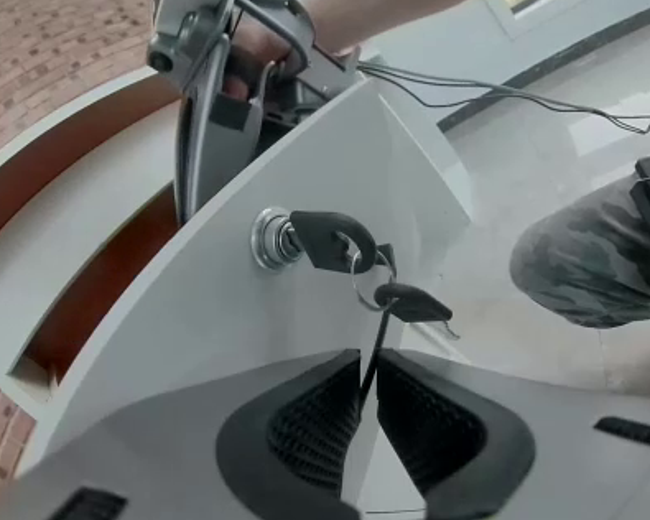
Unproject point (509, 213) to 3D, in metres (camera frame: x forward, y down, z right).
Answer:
(0.662, -0.140, 0.600)

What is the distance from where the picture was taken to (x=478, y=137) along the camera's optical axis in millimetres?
1070

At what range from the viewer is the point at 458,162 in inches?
35.29

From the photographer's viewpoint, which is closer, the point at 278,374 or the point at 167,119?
the point at 278,374

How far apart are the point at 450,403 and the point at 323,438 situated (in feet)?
0.160

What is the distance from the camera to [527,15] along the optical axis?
70.2 centimetres

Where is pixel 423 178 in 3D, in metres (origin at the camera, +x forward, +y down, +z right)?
(0.737, -0.265, 0.321)

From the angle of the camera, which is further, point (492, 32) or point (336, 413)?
point (492, 32)

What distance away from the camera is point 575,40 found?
0.641m

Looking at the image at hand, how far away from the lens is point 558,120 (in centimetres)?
64.7

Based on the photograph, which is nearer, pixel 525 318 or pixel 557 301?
pixel 557 301

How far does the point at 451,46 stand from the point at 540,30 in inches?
22.96

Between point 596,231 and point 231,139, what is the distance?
0.973ft

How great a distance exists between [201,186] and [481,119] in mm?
1650

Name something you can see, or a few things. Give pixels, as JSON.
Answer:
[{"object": "lock", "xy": [280, 241]}, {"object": "key ring", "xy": [394, 300]}]

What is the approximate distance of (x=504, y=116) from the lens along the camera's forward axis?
38.64 inches

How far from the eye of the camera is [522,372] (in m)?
0.414

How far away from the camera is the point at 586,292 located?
6.44 inches
